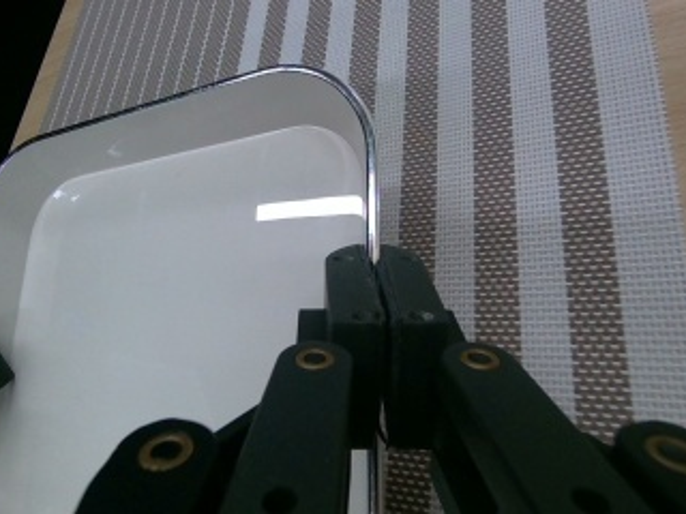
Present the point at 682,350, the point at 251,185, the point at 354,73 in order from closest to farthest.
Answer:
the point at 682,350 < the point at 251,185 < the point at 354,73

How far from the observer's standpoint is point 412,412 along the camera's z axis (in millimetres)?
74

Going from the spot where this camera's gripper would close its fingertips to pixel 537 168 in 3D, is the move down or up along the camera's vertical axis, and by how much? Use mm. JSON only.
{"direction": "up", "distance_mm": 31}

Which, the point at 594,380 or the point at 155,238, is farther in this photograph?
the point at 155,238

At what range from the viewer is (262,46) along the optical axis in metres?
0.204

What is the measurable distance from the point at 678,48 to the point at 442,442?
0.125 m

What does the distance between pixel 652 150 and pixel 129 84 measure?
237 millimetres

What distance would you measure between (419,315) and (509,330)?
0.056 m

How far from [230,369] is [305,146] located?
0.229 ft

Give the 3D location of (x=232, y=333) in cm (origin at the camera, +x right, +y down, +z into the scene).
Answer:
(-3.1, 2.1, 13.1)

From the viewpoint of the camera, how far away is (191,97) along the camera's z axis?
13.9cm

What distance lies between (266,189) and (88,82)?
18.8 centimetres

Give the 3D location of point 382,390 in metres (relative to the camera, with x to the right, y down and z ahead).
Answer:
(0.006, 0.022, 0.076)

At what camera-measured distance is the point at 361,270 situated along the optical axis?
90 mm

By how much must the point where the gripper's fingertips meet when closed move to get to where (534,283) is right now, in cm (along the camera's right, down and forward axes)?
(4.4, 0.1, 0.9)

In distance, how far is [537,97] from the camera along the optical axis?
13.9 cm

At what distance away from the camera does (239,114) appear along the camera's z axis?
0.475 ft

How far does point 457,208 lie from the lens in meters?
0.138

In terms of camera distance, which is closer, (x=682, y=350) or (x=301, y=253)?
(x=682, y=350)

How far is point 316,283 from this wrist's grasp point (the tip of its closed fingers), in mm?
16

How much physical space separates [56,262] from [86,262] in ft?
0.043

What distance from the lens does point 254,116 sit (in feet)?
0.478

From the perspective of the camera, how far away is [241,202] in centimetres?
15.0

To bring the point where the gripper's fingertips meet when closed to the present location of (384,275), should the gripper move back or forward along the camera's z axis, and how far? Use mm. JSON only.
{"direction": "back", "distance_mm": 24}

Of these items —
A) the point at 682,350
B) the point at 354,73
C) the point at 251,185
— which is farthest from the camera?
the point at 354,73

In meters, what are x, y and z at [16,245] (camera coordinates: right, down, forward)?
(-0.122, -0.004, 0.170)
